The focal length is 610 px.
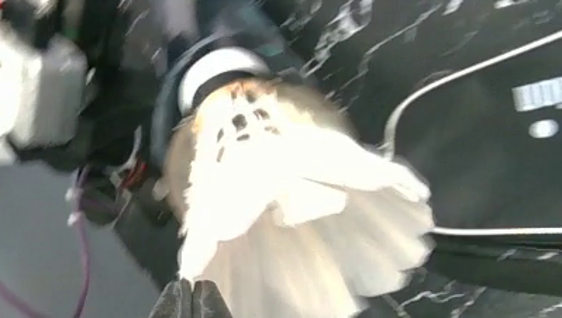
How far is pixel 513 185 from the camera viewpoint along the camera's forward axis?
38.2cm

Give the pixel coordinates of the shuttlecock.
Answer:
(292, 206)

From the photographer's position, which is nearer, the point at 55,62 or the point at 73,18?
the point at 55,62

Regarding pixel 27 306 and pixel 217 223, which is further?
pixel 27 306

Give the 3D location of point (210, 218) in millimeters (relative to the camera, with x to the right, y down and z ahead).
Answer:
(-16, 14, 136)

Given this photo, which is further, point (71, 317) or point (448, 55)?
point (71, 317)

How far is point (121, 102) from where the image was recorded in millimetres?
334

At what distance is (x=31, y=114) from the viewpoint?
9.59 inches

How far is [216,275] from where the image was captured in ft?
0.448

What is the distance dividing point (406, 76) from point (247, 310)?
334mm

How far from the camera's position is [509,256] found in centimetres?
39.4

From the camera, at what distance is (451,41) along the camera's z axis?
0.439 meters

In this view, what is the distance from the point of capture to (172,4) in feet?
1.166

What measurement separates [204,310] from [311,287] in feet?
0.157

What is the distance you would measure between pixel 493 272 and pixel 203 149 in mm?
292

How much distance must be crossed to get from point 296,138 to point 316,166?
1.0cm

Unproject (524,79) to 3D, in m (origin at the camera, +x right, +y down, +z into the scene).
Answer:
(0.144, -0.047, 0.392)

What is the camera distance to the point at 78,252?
0.635 m
